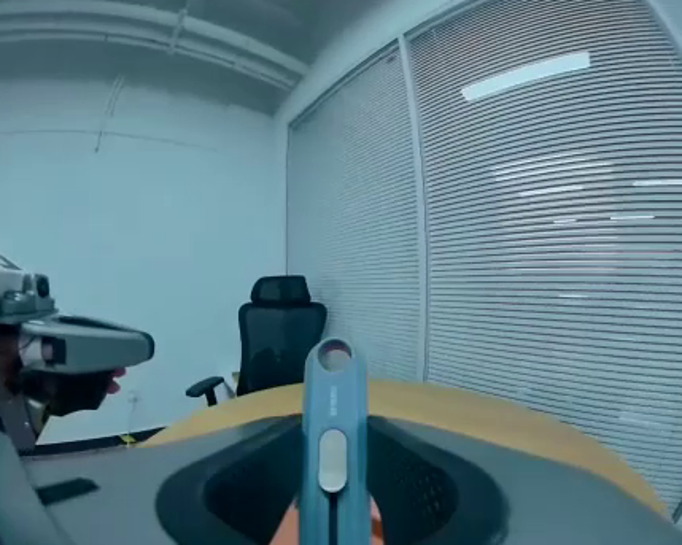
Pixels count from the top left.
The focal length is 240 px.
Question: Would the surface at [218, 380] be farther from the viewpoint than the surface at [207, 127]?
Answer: No.

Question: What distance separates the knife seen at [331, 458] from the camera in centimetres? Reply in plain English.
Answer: Looks like 8.6 cm.

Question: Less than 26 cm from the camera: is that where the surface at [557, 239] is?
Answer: No.

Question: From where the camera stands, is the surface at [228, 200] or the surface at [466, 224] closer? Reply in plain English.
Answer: The closer one is the surface at [466, 224].

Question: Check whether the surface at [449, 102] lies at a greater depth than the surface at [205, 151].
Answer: No.

